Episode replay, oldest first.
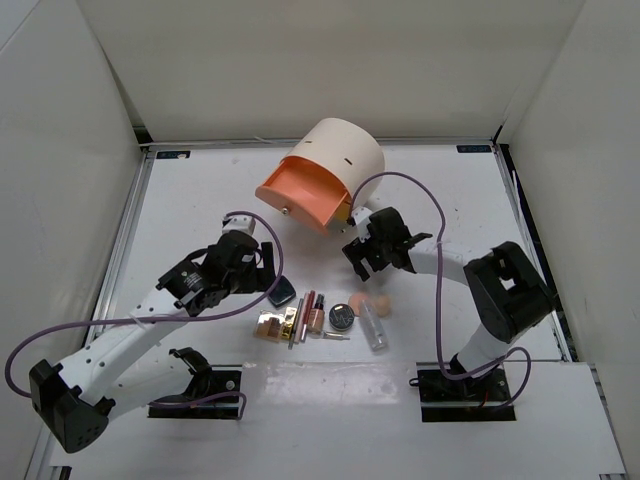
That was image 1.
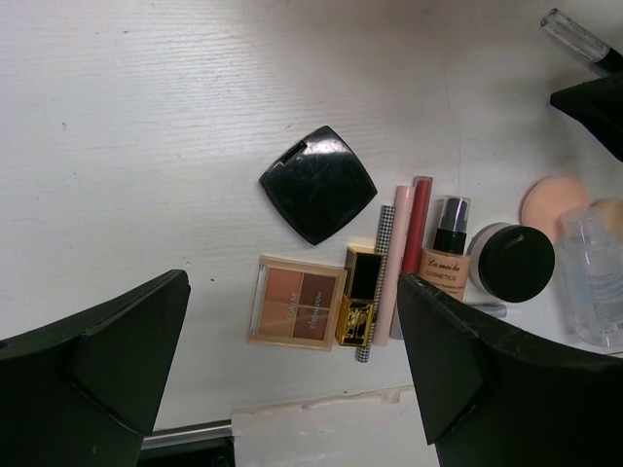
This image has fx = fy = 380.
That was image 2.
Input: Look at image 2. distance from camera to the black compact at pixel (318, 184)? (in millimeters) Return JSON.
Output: {"value_mm": 269}
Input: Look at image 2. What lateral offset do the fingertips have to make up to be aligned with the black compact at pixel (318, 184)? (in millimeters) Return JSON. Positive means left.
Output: {"left_mm": -15}
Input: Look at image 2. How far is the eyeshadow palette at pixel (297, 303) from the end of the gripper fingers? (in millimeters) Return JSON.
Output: {"value_mm": 150}
